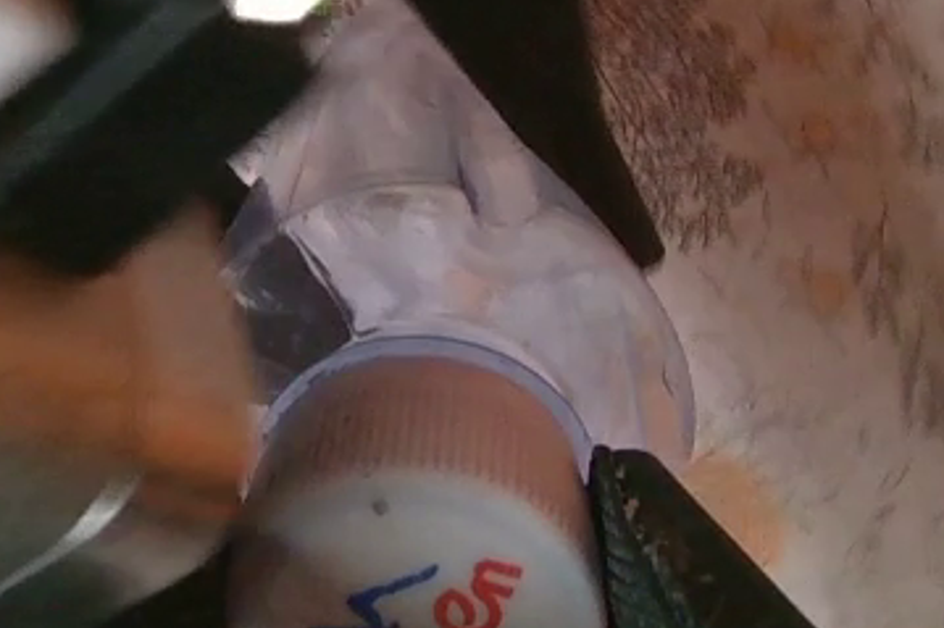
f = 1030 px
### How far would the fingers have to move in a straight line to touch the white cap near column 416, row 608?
1.4 cm.

